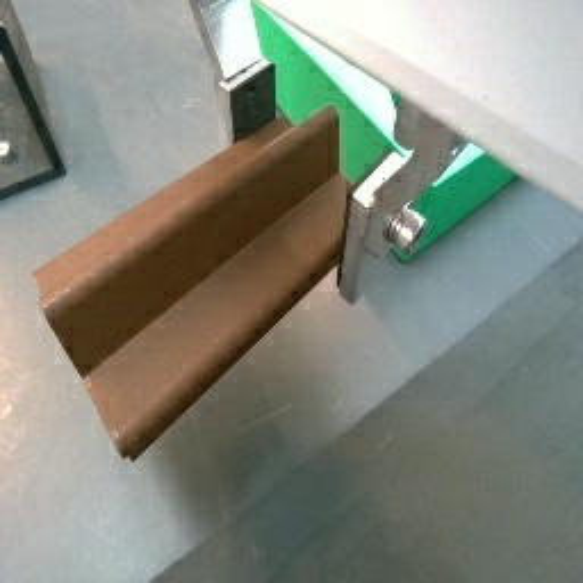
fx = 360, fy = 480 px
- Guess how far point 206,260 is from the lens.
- 0.126 m
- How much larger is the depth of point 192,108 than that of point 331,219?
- 0.142 m
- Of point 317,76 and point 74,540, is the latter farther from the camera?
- no
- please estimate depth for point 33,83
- 0.230 m
